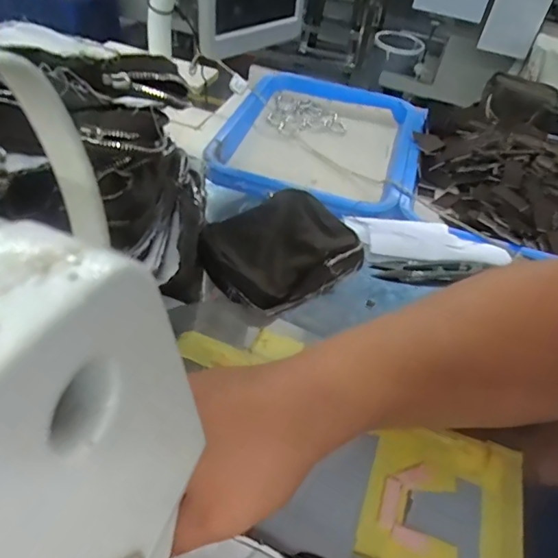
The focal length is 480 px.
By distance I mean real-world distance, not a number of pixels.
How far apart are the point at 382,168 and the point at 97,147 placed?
40.5cm

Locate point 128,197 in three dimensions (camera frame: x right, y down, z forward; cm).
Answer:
(-9.6, -5.2, 30.9)

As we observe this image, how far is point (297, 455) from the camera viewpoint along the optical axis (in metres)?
0.233

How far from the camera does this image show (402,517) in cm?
29.7

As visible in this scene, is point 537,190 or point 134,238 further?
point 537,190

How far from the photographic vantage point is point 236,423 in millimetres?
231

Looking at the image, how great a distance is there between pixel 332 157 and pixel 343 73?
211.3cm

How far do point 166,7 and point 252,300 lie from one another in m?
0.442

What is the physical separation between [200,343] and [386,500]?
168 mm

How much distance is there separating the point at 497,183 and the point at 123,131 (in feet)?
1.437

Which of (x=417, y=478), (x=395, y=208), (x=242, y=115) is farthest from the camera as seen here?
(x=242, y=115)

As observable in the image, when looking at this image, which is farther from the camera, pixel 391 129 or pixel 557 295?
pixel 391 129

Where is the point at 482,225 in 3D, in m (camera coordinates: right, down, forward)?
(0.210, -0.056, 0.501)

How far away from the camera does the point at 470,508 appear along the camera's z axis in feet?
1.004

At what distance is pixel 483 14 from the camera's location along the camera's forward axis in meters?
1.992

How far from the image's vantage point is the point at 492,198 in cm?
54.6

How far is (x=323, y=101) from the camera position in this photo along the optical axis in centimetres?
69.6

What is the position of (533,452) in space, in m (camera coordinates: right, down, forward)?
(0.199, 0.135, 0.377)

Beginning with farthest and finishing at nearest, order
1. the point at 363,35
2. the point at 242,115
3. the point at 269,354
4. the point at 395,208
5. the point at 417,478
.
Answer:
the point at 363,35 → the point at 242,115 → the point at 395,208 → the point at 269,354 → the point at 417,478

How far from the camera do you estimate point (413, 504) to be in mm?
303

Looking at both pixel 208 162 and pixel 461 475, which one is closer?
pixel 461 475

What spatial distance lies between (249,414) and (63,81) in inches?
9.21

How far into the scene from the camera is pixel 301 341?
383 millimetres
